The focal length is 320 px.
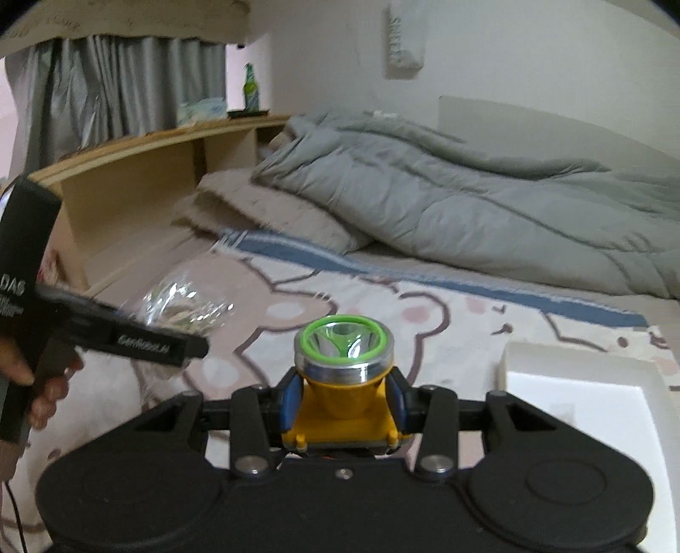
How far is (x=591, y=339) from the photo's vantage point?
1.378 feet

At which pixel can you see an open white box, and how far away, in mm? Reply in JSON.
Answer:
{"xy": [582, 383], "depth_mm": 351}

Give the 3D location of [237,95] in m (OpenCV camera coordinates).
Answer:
(-0.492, -0.895, 1.153)

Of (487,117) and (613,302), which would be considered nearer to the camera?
(613,302)

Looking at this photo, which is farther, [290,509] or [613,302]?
[613,302]

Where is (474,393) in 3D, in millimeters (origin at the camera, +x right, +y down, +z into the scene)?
(161, 124, 365)

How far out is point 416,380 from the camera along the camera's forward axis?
0.394 m

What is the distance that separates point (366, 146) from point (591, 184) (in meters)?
0.730

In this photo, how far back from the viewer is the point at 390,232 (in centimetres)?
70.5

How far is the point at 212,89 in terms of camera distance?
3.476 feet

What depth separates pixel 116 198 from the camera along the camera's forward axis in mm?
755

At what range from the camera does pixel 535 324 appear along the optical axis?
1.499ft

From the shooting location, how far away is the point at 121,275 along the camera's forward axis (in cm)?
60.6

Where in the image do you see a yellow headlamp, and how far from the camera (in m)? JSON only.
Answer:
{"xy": [344, 383], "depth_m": 0.109}

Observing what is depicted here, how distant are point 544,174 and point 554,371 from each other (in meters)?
0.753

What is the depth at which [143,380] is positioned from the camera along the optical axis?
36.1 centimetres

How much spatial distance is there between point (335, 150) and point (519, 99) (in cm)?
77.1

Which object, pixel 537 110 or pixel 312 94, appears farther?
pixel 312 94

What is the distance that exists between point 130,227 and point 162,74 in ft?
1.954

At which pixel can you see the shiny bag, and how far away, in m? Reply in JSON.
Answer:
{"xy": [182, 306], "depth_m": 0.239}
